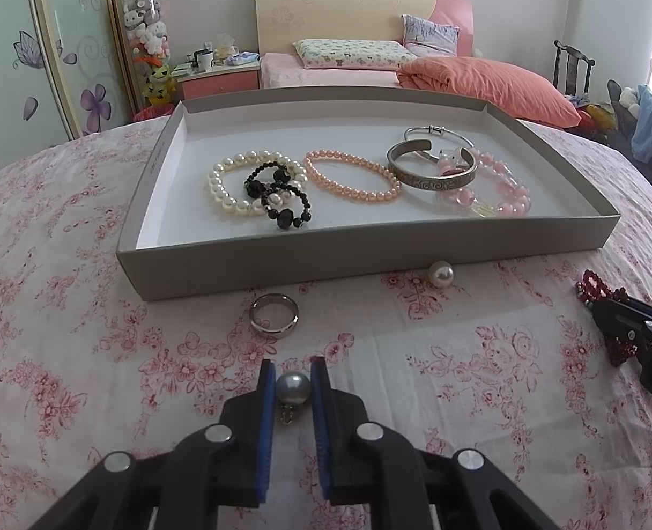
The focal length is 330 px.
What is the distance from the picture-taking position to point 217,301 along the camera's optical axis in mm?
148

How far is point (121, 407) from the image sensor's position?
107 mm

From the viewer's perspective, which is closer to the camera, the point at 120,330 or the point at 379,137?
the point at 120,330

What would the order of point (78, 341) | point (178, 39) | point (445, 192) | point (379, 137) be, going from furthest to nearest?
point (178, 39), point (379, 137), point (445, 192), point (78, 341)

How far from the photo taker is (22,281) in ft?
0.48

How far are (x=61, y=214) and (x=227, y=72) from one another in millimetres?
1720

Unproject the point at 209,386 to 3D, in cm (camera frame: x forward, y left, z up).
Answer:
(11.9, 4.6, -4.8)

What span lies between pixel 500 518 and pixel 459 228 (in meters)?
0.12

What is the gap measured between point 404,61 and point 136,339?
6.195 feet

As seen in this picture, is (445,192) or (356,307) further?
(445,192)

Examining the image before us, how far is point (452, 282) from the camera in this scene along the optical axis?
0.535 feet

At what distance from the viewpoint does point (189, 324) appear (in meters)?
0.14

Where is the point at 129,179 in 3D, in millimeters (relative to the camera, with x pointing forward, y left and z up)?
(225, 155, 72)

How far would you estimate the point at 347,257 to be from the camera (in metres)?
0.15

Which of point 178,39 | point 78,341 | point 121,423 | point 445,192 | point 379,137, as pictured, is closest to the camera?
point 121,423

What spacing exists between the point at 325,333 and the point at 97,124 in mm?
1818

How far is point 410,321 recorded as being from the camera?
14.5cm

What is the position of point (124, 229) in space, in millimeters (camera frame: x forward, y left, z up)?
(130, 91, 18)

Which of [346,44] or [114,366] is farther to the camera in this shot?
[346,44]

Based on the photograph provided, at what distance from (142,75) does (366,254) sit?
7.043ft

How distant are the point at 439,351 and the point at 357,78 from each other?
61.12 inches

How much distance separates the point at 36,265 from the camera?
15.8 centimetres

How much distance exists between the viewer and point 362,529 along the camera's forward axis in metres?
0.09
